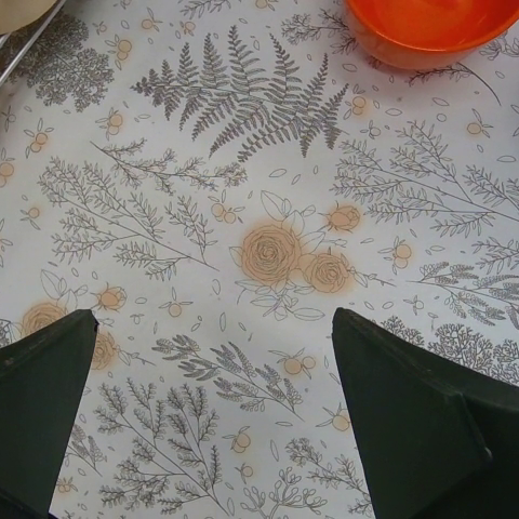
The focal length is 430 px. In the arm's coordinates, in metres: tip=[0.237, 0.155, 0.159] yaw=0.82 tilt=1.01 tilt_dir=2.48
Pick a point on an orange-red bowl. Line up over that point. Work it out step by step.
Orange-red bowl: pixel (416, 35)
Where the gripper would land: (244, 320)
Gap right in the picture ≈ 0.120 m
Gap up in the picture ≈ 0.193 m
Picture right, in the arm's axes = (cos(yaw), sin(yaw)) = (cos(0.82), sin(0.82)) = (0.682, 0.731)
Picture up, in the arm's axes = (-sin(yaw), cos(yaw)) = (-0.731, 0.682)
Move = gap right × picture right + gap up × picture up = 0.120 × (0.682, 0.731) + 0.193 × (-0.731, 0.682) = (-0.059, 0.219) m
Goal = tip + move = (0.237, 0.155) + (-0.059, 0.219) = (0.178, 0.374) m
Distance to move = √((-0.059)² + 0.219²) = 0.227 m
Lined up before moving (within 0.02 m)? 0.227 ≥ 0.02, so no
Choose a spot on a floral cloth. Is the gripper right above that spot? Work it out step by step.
Floral cloth: pixel (202, 172)
Where the gripper would land: (244, 320)
Gap right in the picture ≈ -0.029 m
Gap up in the picture ≈ 0.106 m
Picture right, in the arm's axes = (cos(yaw), sin(yaw)) = (cos(0.82), sin(0.82)) = (0.682, 0.731)
Picture up, in the arm's axes = (-sin(yaw), cos(yaw)) = (-0.731, 0.682)
Move = gap right × picture right + gap up × picture up = -0.029 × (0.682, 0.731) + 0.106 × (-0.731, 0.682) = (-0.097, 0.051) m
Goal = tip + move = (0.237, 0.155) + (-0.097, 0.051) = (0.140, 0.206) m
Distance to move = √((-0.097)² + 0.051²) = 0.110 m
Lined up (within 0.02 m)? 0.110 ≥ 0.02, so no
